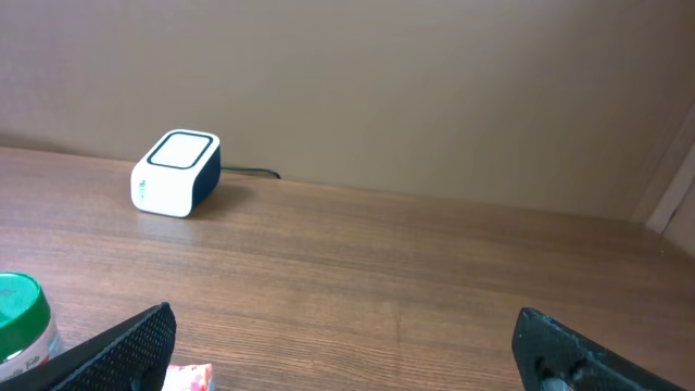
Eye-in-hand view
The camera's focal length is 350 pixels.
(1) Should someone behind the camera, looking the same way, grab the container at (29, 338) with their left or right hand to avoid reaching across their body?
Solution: Left
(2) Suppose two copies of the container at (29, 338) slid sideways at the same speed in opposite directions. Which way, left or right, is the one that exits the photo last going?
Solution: Right
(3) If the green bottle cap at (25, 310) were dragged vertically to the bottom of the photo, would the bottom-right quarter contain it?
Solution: No
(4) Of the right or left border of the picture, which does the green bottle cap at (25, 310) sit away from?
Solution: Right
